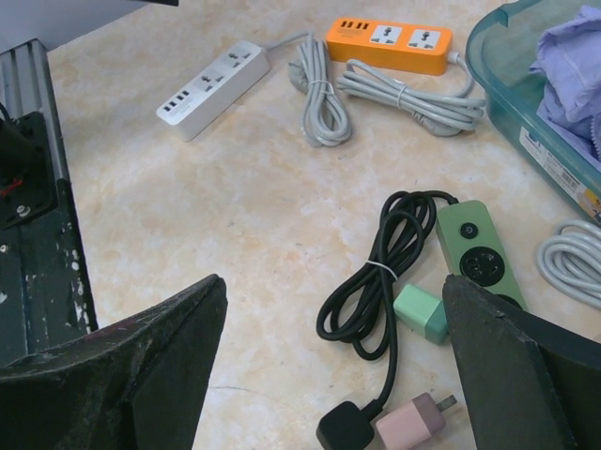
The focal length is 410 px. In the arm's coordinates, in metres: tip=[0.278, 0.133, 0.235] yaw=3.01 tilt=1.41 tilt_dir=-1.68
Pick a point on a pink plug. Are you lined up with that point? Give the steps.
Pink plug: pixel (413, 422)
Spot straight below the gripper: (380, 386)
Error right in the picture: about 0.025 m
Error up in the picture: about -0.032 m
Picture right, in the arm's axes = (cos(yaw), sin(yaw)) = (cos(3.01), sin(3.01)) = (-0.991, 0.131)
Picture up, in the arm's axes = (-sin(yaw), cos(yaw)) = (-0.131, -0.991)
Move = error right * picture right + error up * picture up = 0.025 * (-0.991, 0.131) + (-0.032) * (-0.131, -0.991) = (-0.021, 0.035) m
Goal = tip + move = (0.278, 0.133) + (-0.021, 0.035) = (0.257, 0.168) m
Length of the move = sqrt((-0.021)^2 + 0.035^2) = 0.041 m
Lined up (within 0.02 m)? 0.041 >= 0.02, so no
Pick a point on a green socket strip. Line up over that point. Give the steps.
Green socket strip: pixel (473, 252)
Spot straight below the gripper: (380, 386)
Error right in the picture: about 0.088 m
Error up in the picture: about 0.101 m
Picture right, in the arm's axes = (cos(yaw), sin(yaw)) = (cos(3.01), sin(3.01)) = (-0.991, 0.131)
Picture up, in the arm's axes = (-sin(yaw), cos(yaw)) = (-0.131, -0.991)
Move = error right * picture right + error up * picture up = 0.088 * (-0.991, 0.131) + 0.101 * (-0.131, -0.991) = (-0.100, -0.089) m
Goal = tip + move = (0.278, 0.133) + (-0.100, -0.089) = (0.178, 0.044) m
Length of the move = sqrt((-0.100)^2 + (-0.089)^2) = 0.134 m
Already lined up (within 0.02 m)? 0.134 >= 0.02, so no
